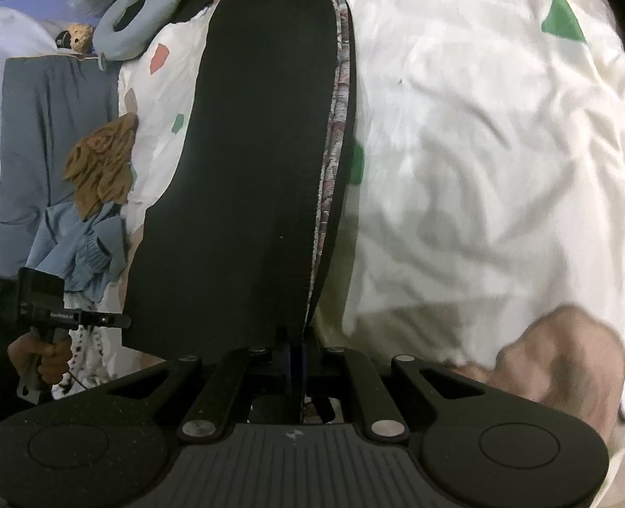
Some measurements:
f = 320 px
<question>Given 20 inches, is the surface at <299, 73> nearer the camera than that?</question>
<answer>yes</answer>
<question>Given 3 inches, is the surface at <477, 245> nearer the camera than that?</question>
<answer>no</answer>
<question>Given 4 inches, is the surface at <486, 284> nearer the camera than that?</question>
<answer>no</answer>
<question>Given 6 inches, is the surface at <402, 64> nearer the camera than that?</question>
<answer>no</answer>
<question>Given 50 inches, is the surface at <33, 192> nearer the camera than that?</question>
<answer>yes</answer>
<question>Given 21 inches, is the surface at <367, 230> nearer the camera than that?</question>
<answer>yes</answer>
